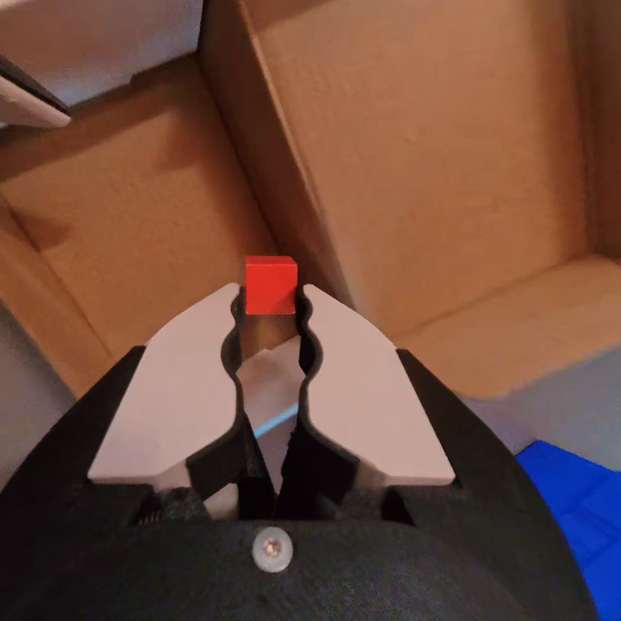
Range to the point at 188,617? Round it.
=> 4 cm
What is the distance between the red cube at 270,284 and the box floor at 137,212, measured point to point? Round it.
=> 7 cm
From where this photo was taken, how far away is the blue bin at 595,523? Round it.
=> 23 cm
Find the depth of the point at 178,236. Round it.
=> 16 cm
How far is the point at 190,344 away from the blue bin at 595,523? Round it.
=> 28 cm
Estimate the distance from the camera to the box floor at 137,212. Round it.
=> 15 cm
